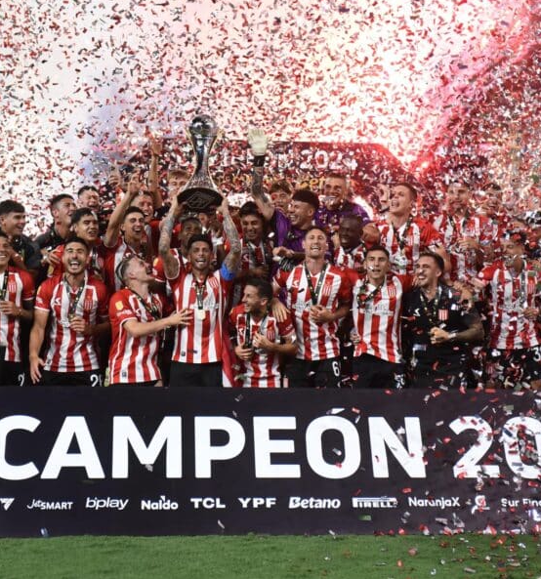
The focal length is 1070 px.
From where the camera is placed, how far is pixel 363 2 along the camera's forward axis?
488 inches

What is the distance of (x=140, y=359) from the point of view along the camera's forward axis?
8025 millimetres

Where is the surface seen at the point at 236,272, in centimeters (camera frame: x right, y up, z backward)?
(-27, 13, -841)

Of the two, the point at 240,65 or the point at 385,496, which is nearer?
the point at 385,496

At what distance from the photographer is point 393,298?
857cm

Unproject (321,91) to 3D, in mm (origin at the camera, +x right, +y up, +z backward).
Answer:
(599, 2315, -12436)

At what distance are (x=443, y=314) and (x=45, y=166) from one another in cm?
571

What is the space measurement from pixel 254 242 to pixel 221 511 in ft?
9.68

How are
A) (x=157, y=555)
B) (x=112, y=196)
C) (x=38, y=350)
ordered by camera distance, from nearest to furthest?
(x=157, y=555) → (x=38, y=350) → (x=112, y=196)

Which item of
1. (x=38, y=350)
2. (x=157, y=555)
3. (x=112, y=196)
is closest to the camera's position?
(x=157, y=555)

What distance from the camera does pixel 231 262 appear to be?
27.4 ft

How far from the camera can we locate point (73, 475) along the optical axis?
21.6 feet

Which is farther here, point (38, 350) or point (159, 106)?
point (159, 106)

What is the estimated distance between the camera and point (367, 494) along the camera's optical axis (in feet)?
22.2

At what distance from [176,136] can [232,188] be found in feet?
2.92

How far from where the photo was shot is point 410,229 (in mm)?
9147

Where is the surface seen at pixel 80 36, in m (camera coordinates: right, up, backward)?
(-2.20, 2.93, -12.32)

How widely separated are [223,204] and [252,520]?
2742 mm

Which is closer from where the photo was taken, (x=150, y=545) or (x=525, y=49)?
(x=150, y=545)

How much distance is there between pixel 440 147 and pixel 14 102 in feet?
16.7

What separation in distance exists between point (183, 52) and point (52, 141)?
72.9 inches

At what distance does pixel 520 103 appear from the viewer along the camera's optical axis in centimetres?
1305

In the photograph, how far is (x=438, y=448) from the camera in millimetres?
6980
